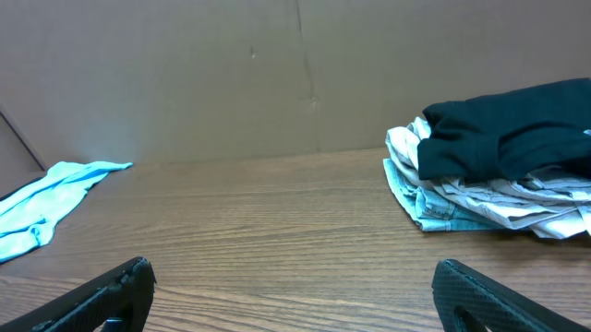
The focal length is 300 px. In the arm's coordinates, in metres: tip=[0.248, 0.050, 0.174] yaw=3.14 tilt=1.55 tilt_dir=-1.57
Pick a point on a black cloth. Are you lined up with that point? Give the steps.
Black cloth: pixel (503, 134)
Where the gripper would land if it went straight down: below the image
Offset right in the image ~ 0.207 m
Offset up in the image ~ 0.218 m
Image right, in the arm's axes = (cos(yaw), sin(yaw)) = (cos(3.14), sin(3.14)) = (-1.000, 0.002)
Image up, in the arm's axes = (-sin(yaw), cos(yaw)) = (-0.002, -1.000)
Move = offset right * image right + offset up * image up = 0.207 * (-1.000, 0.002) + 0.218 * (-0.002, -1.000) = (-0.207, -0.218) m
Target = tip + move = (0.248, 0.050) + (-0.207, -0.218) = (0.041, -0.168) m
Distance to move = sqrt((-0.207)**2 + (-0.218)**2) = 0.301 m
Lined up (within 0.02 m)? 0.301 >= 0.02, so no
